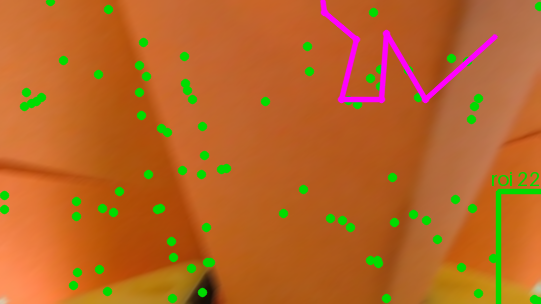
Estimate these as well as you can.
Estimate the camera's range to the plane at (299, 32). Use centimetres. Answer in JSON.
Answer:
{"estimate_cm": 5.4}
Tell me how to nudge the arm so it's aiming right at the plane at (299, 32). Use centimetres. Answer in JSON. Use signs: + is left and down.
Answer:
{"left_cm": 0.1, "down_cm": -5.4}
